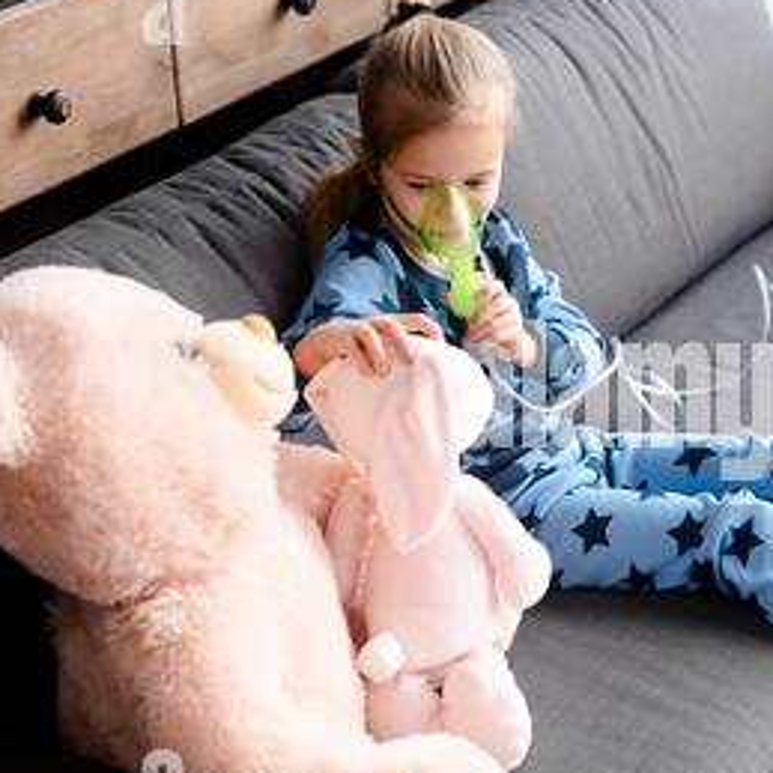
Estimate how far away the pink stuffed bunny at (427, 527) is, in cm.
149.1
